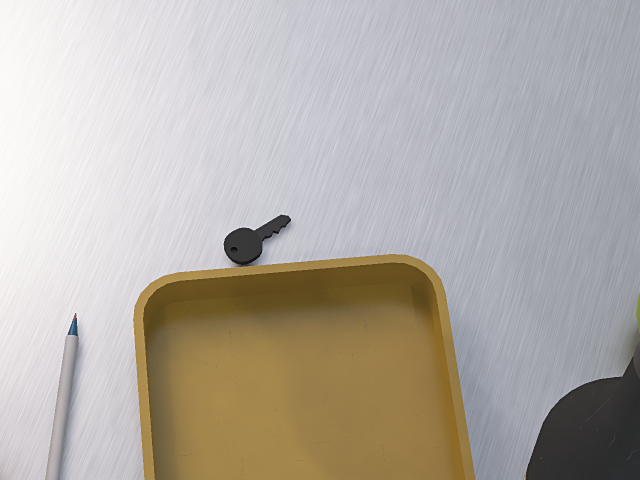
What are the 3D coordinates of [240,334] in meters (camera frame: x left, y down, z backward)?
(0.042, 0.050, -0.987)

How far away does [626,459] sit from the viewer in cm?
71.5

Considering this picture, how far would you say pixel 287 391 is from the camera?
97.2 centimetres

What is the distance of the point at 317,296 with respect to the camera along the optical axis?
3.278ft

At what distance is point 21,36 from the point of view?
1.078m

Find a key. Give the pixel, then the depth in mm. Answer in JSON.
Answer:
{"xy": [251, 240], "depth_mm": 1014}

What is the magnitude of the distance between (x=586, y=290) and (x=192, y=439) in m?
0.230

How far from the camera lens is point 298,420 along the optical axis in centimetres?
96.4

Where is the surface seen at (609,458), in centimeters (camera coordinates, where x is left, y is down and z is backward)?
(-11.3, 8.5, -72.0)

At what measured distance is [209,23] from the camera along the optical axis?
42.75 inches

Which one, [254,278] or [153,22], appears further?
[153,22]

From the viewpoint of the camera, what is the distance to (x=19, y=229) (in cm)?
101.7

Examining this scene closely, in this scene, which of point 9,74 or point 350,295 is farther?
point 9,74

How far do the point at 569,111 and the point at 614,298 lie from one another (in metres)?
0.121

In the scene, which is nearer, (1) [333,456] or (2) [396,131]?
(1) [333,456]

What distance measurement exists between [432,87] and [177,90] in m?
0.147

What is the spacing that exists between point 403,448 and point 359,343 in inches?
2.51

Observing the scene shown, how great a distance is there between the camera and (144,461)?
0.925 meters
